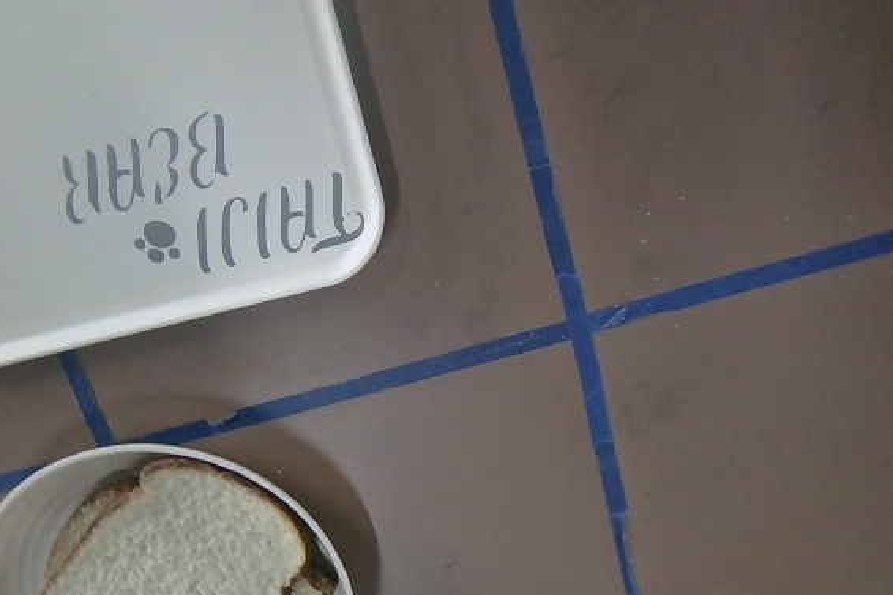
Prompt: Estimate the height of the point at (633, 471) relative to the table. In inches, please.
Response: 0.0 inches

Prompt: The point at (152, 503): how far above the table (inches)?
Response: 1.2 inches

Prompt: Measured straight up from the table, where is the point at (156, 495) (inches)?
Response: 1.2 inches

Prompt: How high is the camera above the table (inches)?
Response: 13.5 inches

